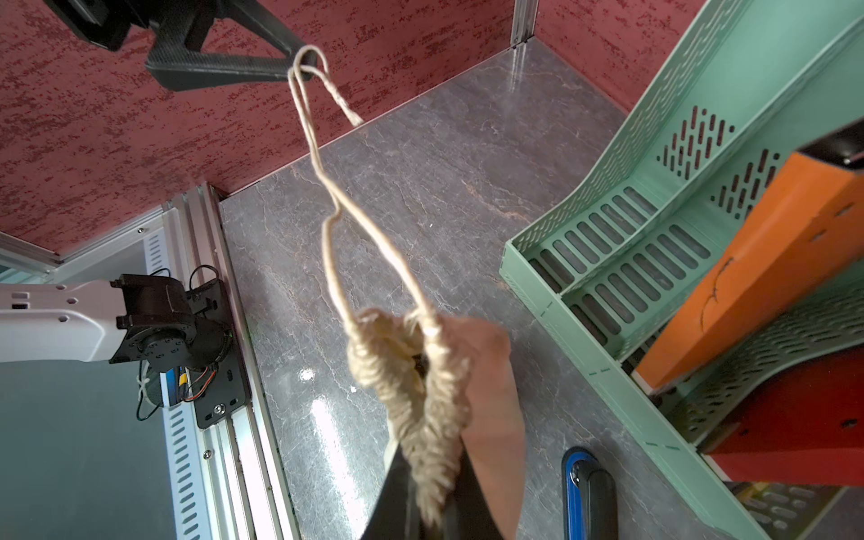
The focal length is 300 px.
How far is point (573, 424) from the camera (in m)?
0.36
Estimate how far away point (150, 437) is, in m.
0.41
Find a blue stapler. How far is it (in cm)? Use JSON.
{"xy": [587, 496], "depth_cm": 28.7}
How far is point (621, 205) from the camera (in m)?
0.46
